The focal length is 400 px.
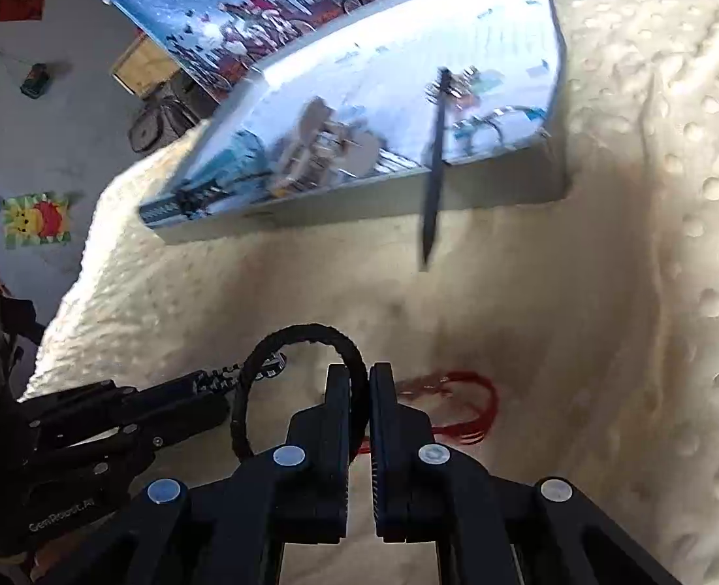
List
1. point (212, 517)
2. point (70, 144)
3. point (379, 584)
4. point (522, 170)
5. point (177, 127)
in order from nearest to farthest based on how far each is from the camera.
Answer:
point (212, 517)
point (379, 584)
point (522, 170)
point (177, 127)
point (70, 144)

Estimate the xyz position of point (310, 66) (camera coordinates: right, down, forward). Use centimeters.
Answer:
(-5.2, -24.2, 38.1)

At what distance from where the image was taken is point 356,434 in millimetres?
110

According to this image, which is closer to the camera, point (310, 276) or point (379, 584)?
point (379, 584)

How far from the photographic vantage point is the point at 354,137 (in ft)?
0.706

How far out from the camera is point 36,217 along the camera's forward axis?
5.081ft

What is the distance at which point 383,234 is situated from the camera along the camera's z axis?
19.4 cm

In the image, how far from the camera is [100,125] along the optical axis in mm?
1811

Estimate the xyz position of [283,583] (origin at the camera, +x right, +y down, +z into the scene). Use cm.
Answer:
(-2.9, 11.7, 12.8)

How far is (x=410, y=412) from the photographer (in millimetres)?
98

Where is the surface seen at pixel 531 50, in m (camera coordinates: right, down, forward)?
(0.108, -0.148, 0.199)

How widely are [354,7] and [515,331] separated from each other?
877 mm

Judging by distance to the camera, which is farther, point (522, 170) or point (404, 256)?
point (404, 256)

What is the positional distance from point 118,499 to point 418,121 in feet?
0.808

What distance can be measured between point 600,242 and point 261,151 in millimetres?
219

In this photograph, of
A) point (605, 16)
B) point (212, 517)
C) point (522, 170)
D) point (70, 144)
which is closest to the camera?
point (212, 517)

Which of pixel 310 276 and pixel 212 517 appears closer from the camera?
pixel 212 517

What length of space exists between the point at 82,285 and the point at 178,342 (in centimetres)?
41.0

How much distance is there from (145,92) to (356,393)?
166.8 cm

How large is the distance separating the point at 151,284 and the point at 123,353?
0.222ft

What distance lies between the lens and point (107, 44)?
175.1 cm

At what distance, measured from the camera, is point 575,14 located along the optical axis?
0.193 m

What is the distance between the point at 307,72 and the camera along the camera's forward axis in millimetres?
375
